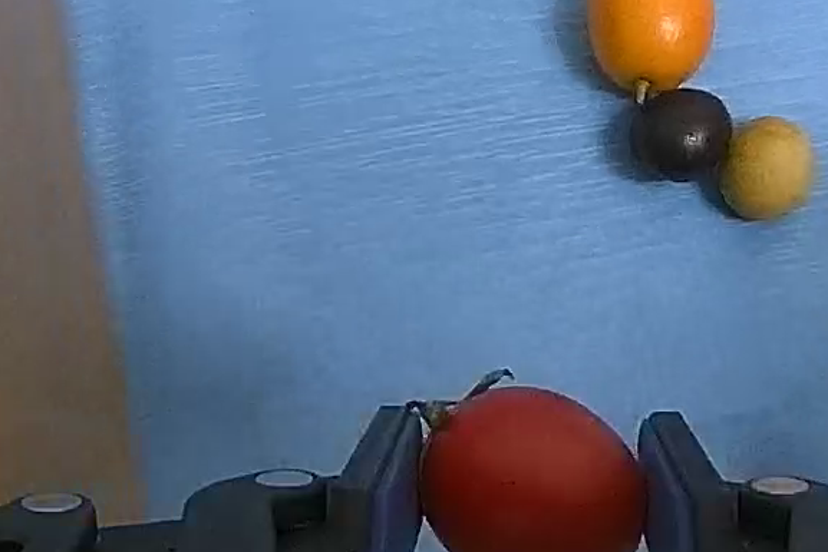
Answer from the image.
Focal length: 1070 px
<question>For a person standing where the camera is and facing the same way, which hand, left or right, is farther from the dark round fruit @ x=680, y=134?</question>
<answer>left</answer>
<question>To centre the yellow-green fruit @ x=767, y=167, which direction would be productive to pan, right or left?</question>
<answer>right</answer>
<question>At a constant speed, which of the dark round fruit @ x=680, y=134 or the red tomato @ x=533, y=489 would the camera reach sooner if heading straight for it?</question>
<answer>the red tomato</answer>
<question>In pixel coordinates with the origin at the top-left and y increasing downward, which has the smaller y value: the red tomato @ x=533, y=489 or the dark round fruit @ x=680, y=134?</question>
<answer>the dark round fruit</answer>
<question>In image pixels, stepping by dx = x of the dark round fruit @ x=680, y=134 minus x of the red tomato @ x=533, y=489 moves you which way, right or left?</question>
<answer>right</answer>
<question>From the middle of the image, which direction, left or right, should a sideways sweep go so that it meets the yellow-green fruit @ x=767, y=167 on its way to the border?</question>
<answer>right</answer>
